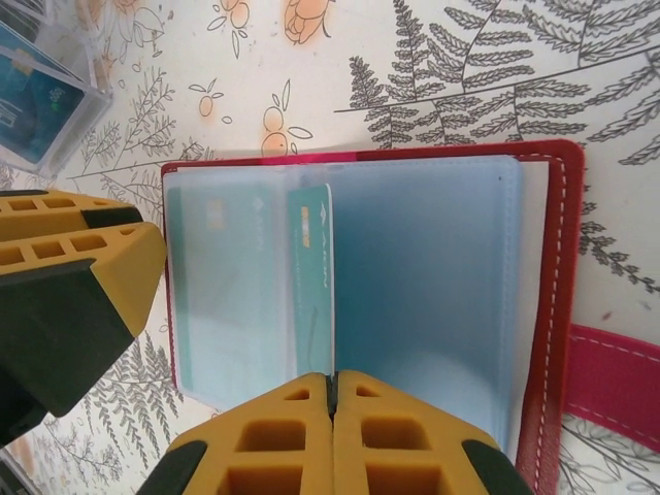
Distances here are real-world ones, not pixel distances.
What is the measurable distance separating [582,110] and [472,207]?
0.101ft

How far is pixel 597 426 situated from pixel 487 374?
2.6cm

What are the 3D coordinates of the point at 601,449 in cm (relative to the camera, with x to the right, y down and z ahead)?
(6.3, 4.7, 9.4)

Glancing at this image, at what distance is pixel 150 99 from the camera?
18.8 centimetres

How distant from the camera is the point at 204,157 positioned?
0.555ft

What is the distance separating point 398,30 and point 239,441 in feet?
0.354

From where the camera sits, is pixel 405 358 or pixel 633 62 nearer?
pixel 633 62

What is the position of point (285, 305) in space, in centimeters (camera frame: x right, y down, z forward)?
(-1.5, 2.0, 13.6)

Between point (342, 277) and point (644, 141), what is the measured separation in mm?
80

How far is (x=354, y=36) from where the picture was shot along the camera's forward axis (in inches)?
4.73

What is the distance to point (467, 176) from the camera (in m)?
0.100

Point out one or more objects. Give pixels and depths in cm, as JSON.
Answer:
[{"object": "teal card", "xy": [311, 278], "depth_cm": 12.0}]

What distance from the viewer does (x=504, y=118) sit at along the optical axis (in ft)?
0.321

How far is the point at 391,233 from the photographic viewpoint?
11.3 cm

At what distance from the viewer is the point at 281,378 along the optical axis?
14.2cm

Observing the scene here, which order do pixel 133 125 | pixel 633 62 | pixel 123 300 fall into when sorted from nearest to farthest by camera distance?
pixel 633 62 < pixel 123 300 < pixel 133 125

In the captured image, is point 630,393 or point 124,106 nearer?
point 630,393

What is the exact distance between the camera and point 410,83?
0.365ft
